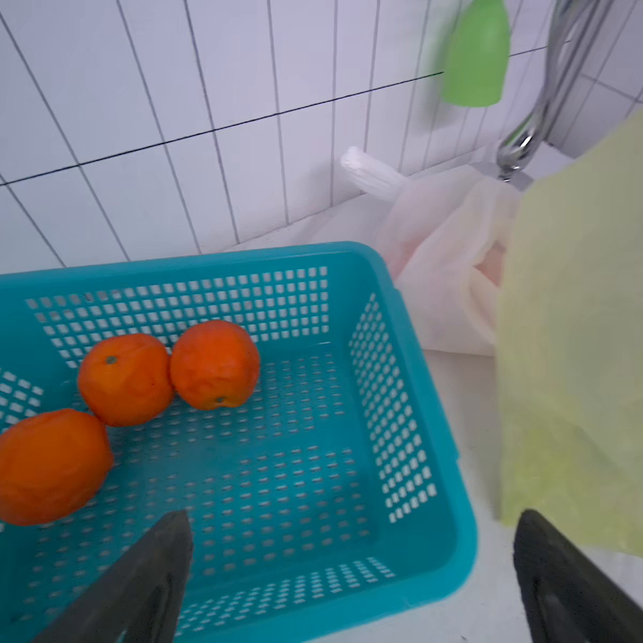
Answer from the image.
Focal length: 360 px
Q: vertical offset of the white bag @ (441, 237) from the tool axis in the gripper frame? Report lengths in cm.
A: Up by 0.4 cm
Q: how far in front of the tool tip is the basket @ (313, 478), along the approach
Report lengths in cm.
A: 15.5 cm
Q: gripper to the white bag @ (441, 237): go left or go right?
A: Right
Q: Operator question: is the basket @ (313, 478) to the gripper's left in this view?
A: Yes
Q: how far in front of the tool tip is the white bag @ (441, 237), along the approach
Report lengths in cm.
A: 26.7 cm
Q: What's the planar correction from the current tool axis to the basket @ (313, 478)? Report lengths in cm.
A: Left by 2.6 cm; down by 16.1 cm
